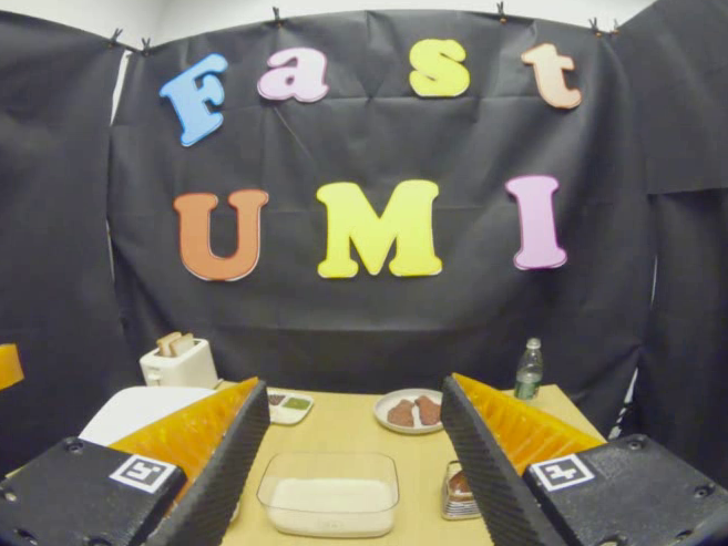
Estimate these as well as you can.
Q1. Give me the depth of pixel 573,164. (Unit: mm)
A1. about 971 millimetres

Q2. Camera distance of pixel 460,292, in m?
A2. about 1.028 metres

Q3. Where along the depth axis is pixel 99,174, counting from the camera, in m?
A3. about 0.902 metres

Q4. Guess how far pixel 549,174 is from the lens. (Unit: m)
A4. about 0.992 metres

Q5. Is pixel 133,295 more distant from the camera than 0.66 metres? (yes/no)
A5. yes

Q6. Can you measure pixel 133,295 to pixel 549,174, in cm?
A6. about 146.2 centimetres

